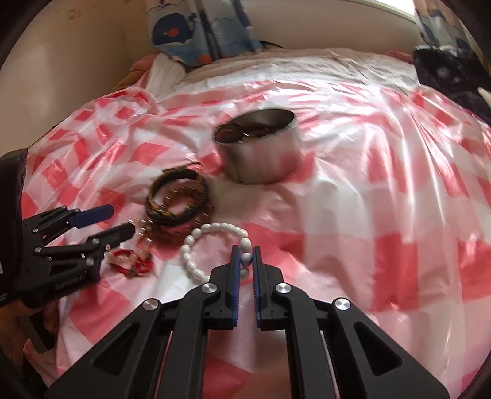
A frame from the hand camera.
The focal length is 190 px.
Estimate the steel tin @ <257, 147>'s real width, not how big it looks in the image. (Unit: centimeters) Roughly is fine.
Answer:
8 cm wide.
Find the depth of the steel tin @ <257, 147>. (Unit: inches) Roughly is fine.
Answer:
Close to 7 in.
